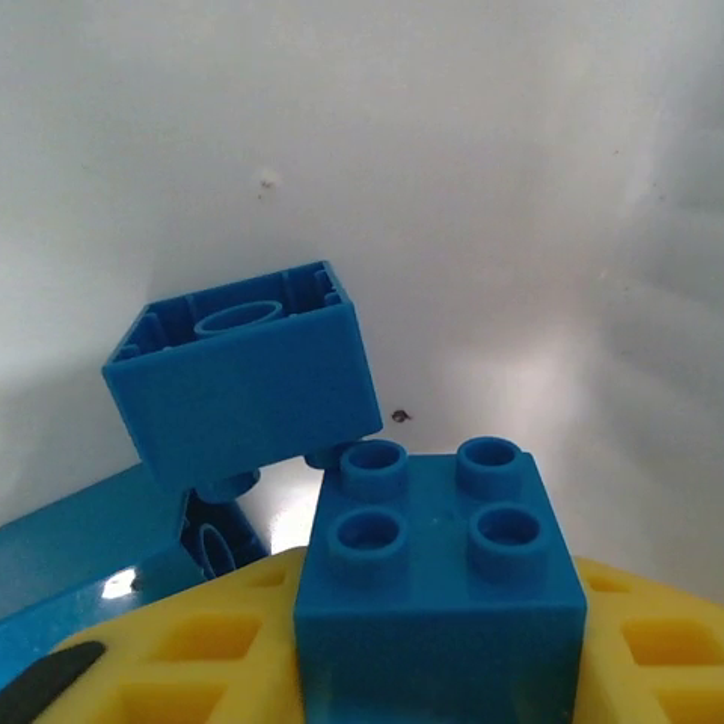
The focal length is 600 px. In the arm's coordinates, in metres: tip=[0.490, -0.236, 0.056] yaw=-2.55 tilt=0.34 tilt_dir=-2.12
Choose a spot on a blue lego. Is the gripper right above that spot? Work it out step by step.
Blue lego: at (439, 576)
Going straight down, the gripper lands at: (440, 583)
Error right in the image ≈ -0.007 m
Error up in the image ≈ 0.019 m
Image right, in the arm's axes = (cos(yaw), sin(yaw)) = (cos(-2.55), sin(-2.55)) = (-0.830, -0.558)
Image up, in the arm's axes = (-sin(yaw), cos(yaw)) = (0.558, -0.830)
Move = error right × image right + error up × image up = -0.007 × (-0.830, -0.558) + 0.019 × (0.558, -0.830) = (0.016, -0.012) m
Goal = tip + move = (0.490, -0.236) + (0.016, -0.012) = (0.506, -0.248) m
Distance to move = √(0.016² + (-0.012)²) = 0.02000 m
Lined up (within 0.02 m)? 0.02000 ≥ 0.02, so no
